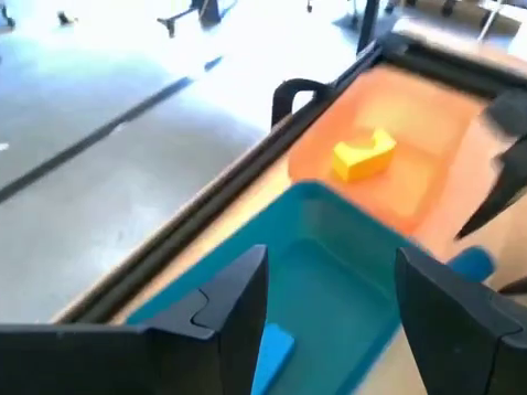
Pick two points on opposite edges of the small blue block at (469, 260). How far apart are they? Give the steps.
True size ≈ 2.8 cm
Edge pixels: (462, 251), (484, 278)
Apparent size = √((484 - 462)² + (278 - 251)²) = 35 px
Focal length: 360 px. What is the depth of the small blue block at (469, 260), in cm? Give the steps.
Depth = focal length · true size / apparent size = 360 · 2.8 / 35 = 28.8 cm
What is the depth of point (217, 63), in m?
2.163
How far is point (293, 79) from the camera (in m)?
0.441
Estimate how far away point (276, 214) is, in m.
0.288
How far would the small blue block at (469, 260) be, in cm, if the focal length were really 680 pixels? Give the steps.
Depth = focal length · true size / apparent size = 680 · 2.8 / 35 = 54.4 cm
